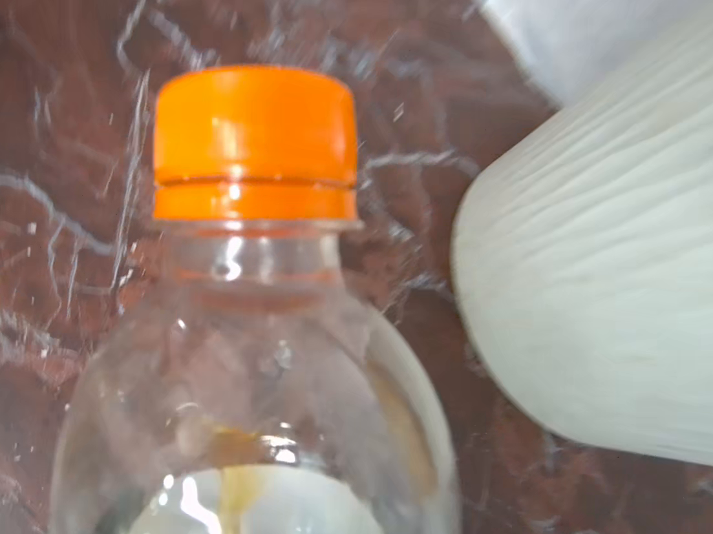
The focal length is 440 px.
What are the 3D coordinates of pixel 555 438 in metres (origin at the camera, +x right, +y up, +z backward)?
(0.132, -0.113, -0.351)

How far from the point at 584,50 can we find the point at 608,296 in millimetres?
294

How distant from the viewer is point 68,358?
20.8 centimetres

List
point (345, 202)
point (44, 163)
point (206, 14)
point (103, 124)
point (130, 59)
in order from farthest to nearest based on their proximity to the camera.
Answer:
point (206, 14)
point (130, 59)
point (103, 124)
point (44, 163)
point (345, 202)

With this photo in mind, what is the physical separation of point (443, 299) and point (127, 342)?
0.279m

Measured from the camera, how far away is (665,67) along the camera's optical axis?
237mm

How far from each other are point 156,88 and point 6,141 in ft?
0.326

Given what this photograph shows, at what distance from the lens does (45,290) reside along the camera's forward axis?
21.0cm

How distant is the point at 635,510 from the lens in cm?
36.7

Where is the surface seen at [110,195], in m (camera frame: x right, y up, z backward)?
(-0.149, 0.041, -0.240)

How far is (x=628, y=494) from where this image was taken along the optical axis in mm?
368

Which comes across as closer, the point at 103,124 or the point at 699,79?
the point at 699,79

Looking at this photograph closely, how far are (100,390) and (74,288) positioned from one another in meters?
0.184

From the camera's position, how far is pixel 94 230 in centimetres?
23.1

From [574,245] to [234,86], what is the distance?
0.732ft

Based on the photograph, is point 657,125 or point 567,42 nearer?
point 657,125

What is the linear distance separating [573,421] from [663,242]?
134mm

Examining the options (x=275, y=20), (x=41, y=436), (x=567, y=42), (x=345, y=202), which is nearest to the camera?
(x=345, y=202)

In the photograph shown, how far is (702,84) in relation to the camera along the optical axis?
21.5 centimetres

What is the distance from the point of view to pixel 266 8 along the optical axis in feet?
1.092

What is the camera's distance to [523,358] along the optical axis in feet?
1.002

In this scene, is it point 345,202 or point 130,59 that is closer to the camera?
point 345,202

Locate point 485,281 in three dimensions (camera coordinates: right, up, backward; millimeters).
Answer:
(79, -9, -314)
